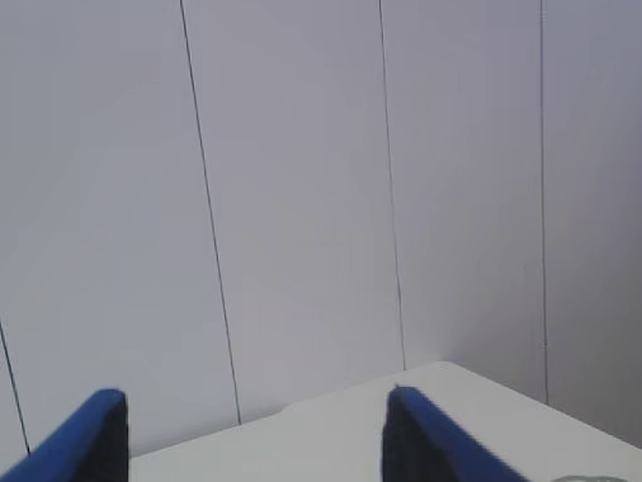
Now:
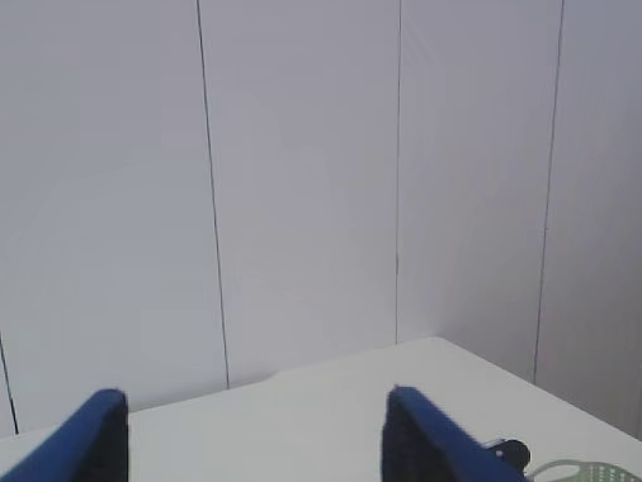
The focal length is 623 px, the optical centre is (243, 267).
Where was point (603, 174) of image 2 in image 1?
[595, 191]
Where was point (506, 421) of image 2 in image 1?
[516, 442]
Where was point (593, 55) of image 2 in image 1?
[574, 77]
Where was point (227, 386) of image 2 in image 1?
[238, 421]
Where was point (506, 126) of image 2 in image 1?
[495, 151]
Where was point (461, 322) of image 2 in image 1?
[466, 345]
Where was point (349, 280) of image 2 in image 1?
[351, 310]
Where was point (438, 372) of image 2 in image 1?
[445, 396]
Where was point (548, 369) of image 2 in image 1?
[558, 387]
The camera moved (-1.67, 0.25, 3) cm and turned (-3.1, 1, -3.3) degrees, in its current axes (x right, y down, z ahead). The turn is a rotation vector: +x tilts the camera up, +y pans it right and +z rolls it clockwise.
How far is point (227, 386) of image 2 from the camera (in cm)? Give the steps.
In image 1: (238, 421)
Lens distortion: small
With the camera's turn undone = (238, 421) rotated by (3.1, -1, 3.3) degrees = (219, 385)
Parallax in x = 219 − 227 = -8 px, too small to triangulate
Estimated depth ≈ 124.2 cm
